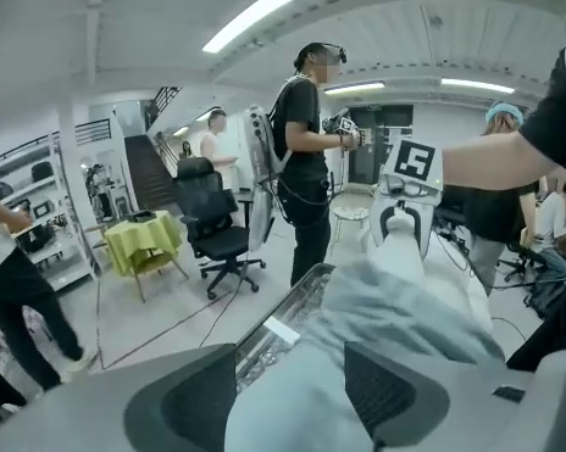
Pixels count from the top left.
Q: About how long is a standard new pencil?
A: About 19 centimetres
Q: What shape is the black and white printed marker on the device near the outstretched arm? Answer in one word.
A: Square
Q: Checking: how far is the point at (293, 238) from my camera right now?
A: about 8.5 ft
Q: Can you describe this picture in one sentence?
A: It is a wide-angle view of a busy white room where several people stand around, one wearing a headset and a backpack-like device, with a black chair, a small table with a yellow-green cloth, and pale fabric close to the camera.
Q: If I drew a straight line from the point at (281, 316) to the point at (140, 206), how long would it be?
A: about 17.6 ft
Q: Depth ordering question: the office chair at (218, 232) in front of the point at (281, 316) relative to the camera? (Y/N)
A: N
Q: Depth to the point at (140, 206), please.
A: about 14.0 ft
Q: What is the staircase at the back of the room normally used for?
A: It is used for walking up or down between floors.
